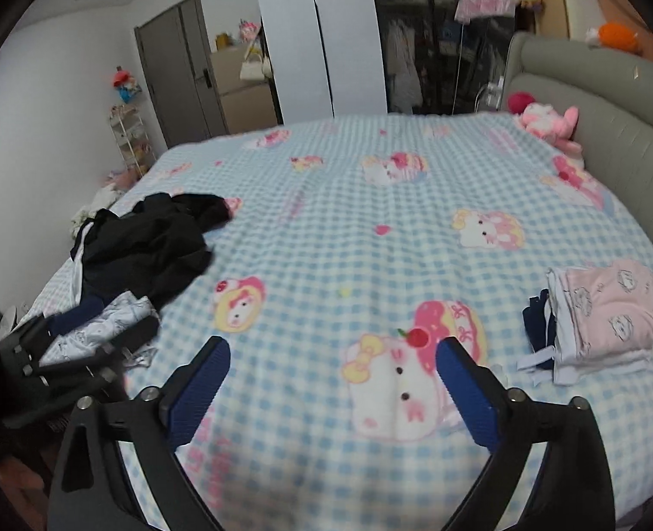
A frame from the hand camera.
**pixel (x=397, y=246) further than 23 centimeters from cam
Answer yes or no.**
Yes.

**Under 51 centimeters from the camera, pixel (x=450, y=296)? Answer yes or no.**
Yes.

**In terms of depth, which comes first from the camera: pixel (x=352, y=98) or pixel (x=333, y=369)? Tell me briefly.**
Should be pixel (x=333, y=369).

